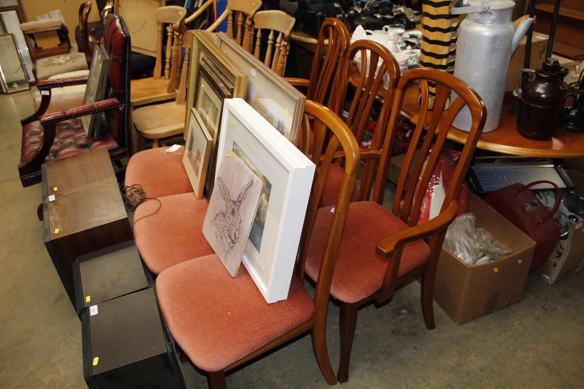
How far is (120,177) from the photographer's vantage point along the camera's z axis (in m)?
2.68

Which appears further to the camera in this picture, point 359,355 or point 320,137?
point 359,355

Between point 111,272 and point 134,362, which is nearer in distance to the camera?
point 134,362

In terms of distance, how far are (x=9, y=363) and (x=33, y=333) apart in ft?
0.47

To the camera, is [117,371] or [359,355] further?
[359,355]

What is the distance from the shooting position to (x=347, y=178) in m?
1.10

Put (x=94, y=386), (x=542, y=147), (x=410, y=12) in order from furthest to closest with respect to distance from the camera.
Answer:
(x=410, y=12)
(x=542, y=147)
(x=94, y=386)

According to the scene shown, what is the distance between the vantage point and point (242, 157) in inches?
53.4

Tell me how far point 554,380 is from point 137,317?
1.49 m

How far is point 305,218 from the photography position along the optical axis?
127cm

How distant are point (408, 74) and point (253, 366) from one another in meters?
1.22

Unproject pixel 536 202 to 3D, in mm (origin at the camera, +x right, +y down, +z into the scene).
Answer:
(1052, 35, 1888)

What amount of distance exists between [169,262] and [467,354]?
1184 millimetres

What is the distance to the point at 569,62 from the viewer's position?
79.0 inches

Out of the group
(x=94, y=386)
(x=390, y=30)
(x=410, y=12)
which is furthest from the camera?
(x=410, y=12)

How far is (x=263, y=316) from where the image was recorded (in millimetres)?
1263

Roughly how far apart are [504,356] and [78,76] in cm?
267

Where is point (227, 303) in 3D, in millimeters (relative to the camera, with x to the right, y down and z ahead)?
(-191, 321, 1293)

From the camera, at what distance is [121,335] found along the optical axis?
1353 millimetres

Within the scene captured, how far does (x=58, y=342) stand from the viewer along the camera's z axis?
71.6 inches

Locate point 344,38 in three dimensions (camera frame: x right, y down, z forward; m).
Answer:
(0.24, -0.70, 1.97)

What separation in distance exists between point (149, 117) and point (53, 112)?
505 millimetres

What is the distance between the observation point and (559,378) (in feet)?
5.25
